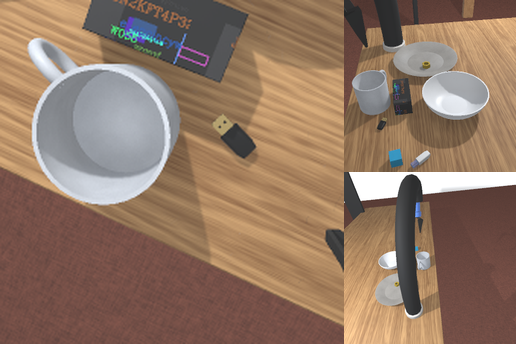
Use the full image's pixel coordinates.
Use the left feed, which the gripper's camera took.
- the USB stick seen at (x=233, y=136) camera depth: 15.1 inches.
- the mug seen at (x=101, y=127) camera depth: 15.6 inches.
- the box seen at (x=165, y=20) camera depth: 13.2 inches.
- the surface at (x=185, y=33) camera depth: 13.2 inches.
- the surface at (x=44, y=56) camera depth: 12.5 inches.
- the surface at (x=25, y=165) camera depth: 16.3 inches.
